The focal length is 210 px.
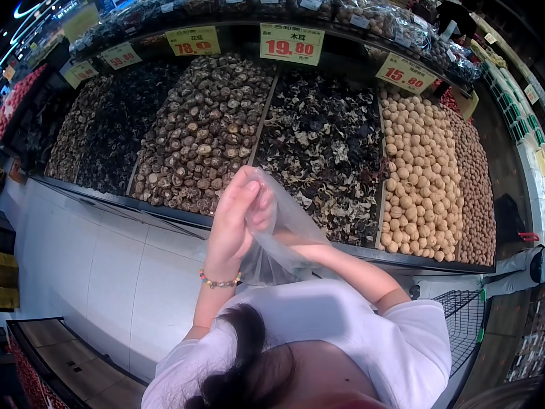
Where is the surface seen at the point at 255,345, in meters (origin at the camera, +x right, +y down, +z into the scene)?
(-0.016, 0.144, 0.179)

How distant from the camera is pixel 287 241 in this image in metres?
0.391

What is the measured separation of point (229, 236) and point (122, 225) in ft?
5.205

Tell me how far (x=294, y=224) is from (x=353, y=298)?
0.463 ft

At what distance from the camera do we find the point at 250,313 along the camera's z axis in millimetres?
223

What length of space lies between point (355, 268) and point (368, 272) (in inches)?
1.17

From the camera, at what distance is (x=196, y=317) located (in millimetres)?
320

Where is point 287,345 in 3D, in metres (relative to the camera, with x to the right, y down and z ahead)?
(0.017, 0.147, 0.183)

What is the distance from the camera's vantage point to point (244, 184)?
247 mm

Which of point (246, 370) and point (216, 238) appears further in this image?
point (216, 238)

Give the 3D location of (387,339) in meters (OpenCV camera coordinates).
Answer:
(0.133, 0.152, 0.175)

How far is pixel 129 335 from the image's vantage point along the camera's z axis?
43.05 inches

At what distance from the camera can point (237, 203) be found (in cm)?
23.6

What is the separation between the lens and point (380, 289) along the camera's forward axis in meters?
0.337

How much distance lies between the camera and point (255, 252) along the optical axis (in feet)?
1.144

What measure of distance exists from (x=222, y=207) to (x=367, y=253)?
48.7 centimetres

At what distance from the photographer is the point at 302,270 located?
0.396 m

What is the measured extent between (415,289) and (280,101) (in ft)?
4.765

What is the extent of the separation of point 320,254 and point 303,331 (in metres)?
0.182

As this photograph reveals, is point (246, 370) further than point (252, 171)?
No
